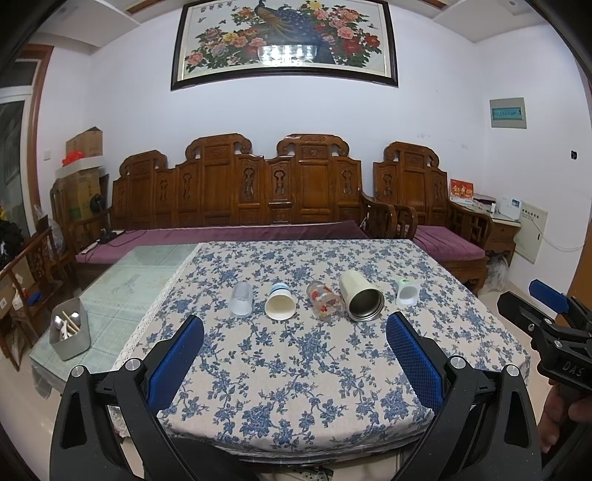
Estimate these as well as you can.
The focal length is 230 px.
<question>What distance separates the table at pixel column 296, row 389 from the camera?
1: 0.35 metres 2: 0.09 metres 3: 0.17 metres</question>
<answer>1</answer>
<question>farther from camera: the spot at pixel column 312, row 261 than the spot at pixel column 357, row 174?
1: No 2: Yes</question>
<answer>1</answer>
<question>Tell me the distance from the camera to the spot at pixel column 294, row 86.
1: 1.36 metres 2: 2.91 metres</question>
<answer>1</answer>
<question>What depth would a depth sensor at the camera report for the spot at pixel column 380, row 110?
1: 2.86 metres 2: 1.43 metres</question>
<answer>2</answer>
